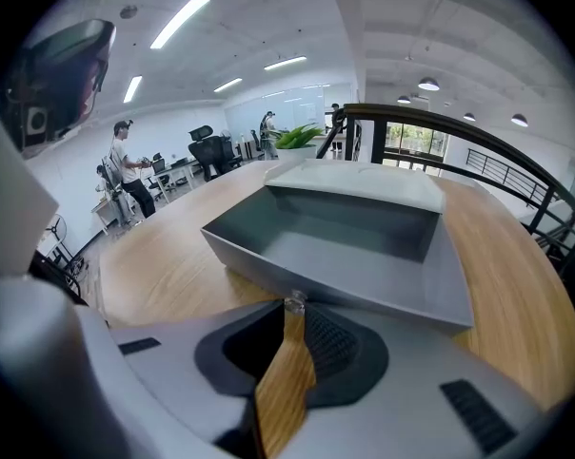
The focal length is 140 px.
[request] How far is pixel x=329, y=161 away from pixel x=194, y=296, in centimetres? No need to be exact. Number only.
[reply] 33
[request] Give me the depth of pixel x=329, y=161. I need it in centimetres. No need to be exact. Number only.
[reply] 28
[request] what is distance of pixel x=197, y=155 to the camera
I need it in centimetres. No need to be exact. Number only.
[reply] 174
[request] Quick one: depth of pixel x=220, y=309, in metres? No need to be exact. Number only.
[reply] 0.13
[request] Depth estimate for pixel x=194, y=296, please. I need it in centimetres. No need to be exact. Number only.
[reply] 15
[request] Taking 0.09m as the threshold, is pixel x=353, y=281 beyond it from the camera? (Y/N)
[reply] Y
